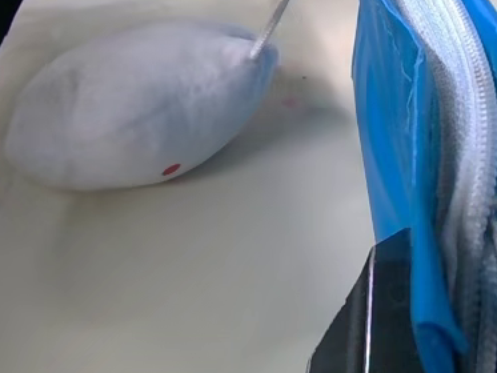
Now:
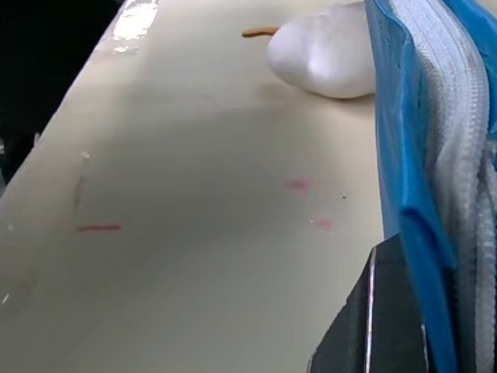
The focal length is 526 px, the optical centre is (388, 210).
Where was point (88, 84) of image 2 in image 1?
[36, 6]
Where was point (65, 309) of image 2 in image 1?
[49, 203]
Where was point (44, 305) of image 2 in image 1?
[27, 202]
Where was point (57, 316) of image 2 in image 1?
[42, 210]
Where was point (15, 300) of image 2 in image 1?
out of view
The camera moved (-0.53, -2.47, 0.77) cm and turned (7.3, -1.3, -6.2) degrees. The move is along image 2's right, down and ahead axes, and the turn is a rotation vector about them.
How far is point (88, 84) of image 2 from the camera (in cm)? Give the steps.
In image 1: (36, 6)
Lens distortion: too large to triangulate
Depth by eye ≈ 31.4 cm
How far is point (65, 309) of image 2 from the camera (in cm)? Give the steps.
In image 1: (49, 203)
Lens distortion: small
Corrected for the turn = (49, 203) rotated by (-7.3, 1.3, 6.2) degrees = (64, 234)
Shift in y = 234 − 309 = -75 px
Pixels from centre = 234 − 210 = 24 px
Depth = (focal length × move down − pixels from centre × move ahead) ÷ shift = (526 × (-2.47) − 24 × 0.77) ÷ (-75) = (-1299.22 − 18.48) ÷ (-75) = -1317.7 ÷ (-75) = 17.6 cm
